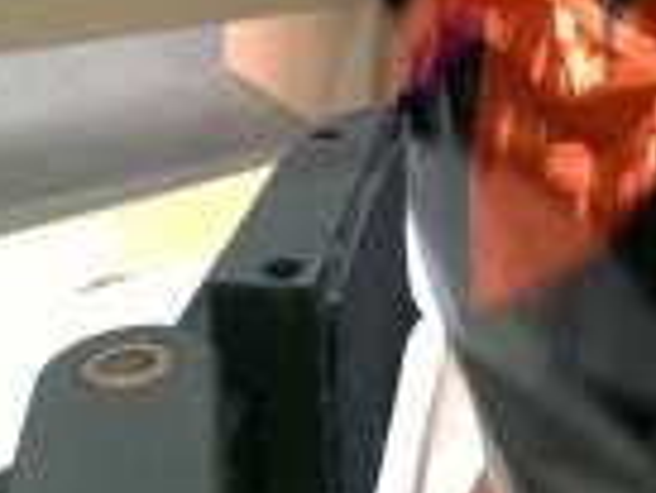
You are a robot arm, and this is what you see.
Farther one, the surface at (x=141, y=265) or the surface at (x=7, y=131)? surface at (x=7, y=131)
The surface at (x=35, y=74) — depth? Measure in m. 2.43
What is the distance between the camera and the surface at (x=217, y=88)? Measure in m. 2.41
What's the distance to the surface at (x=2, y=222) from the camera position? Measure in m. 1.90
